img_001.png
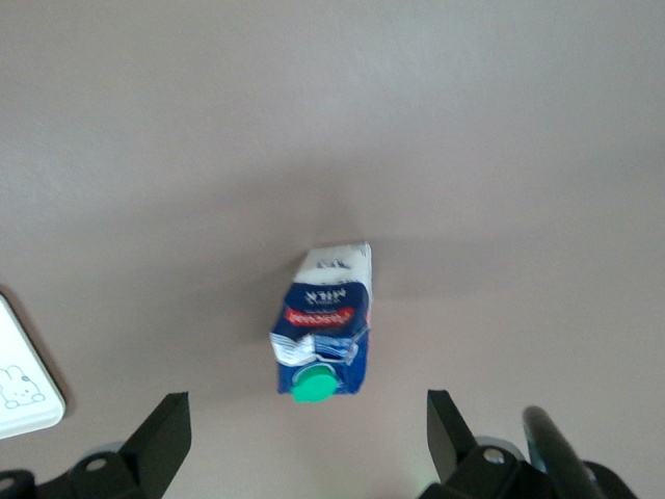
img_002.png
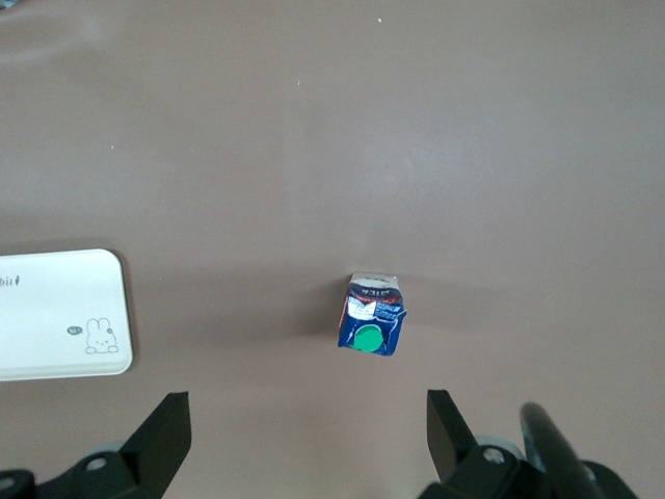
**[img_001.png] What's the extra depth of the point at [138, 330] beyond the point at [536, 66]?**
10.7 centimeters

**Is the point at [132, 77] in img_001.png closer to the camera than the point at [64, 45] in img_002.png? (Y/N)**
Y

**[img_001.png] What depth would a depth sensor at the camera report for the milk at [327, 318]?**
32.2 centimeters

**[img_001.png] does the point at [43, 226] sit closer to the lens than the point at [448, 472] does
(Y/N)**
N

